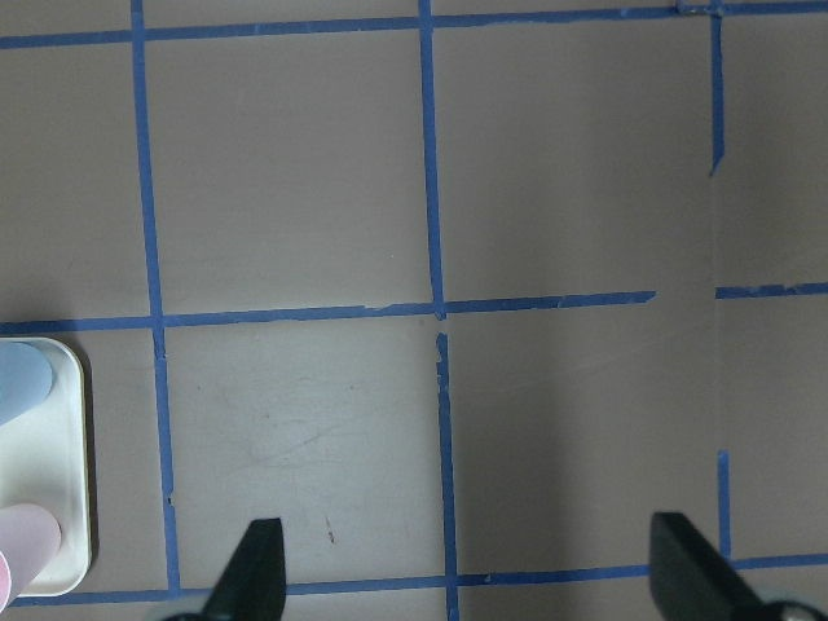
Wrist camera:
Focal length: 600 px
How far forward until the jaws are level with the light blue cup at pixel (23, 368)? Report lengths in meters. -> 0.303 m.
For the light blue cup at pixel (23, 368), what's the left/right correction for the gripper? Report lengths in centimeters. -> Left by 32.1 cm.
